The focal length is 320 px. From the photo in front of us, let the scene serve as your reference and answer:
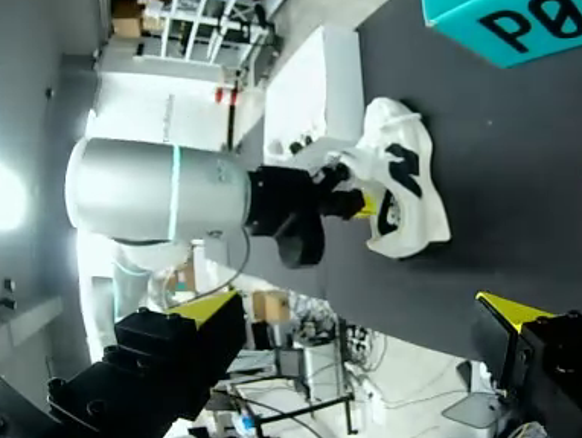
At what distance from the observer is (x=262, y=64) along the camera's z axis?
147.10 inches

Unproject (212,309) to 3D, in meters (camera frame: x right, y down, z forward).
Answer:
(-0.027, 0.030, 0.105)

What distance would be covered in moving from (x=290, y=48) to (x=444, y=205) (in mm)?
3311

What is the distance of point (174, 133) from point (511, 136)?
5159 millimetres

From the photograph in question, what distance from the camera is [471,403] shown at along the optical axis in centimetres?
95.2

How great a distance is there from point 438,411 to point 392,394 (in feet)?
1.21

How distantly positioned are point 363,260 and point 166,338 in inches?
24.34

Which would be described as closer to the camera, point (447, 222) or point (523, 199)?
point (523, 199)

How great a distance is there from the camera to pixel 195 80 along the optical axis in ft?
15.90

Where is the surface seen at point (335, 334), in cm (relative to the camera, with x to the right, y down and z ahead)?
(27.6, 79.3, 209.4)

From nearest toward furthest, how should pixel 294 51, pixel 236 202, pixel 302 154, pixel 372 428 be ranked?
1. pixel 236 202
2. pixel 302 154
3. pixel 372 428
4. pixel 294 51

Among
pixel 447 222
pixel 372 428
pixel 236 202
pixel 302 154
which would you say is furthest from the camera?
pixel 372 428

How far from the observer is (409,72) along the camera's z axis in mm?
520

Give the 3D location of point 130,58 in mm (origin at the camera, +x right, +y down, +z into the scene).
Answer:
(-2870, -2522, 4500)

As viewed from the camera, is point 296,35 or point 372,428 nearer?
point 372,428

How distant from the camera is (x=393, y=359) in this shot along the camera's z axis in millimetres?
1699

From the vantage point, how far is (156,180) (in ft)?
0.94

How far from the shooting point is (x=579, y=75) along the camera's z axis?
0.23m

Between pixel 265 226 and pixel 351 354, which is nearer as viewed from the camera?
pixel 265 226

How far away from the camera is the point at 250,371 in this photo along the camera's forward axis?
221.0 centimetres

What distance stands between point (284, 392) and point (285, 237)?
8.199ft

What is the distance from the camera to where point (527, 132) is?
1.035 feet

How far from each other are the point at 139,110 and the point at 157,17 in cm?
149.8
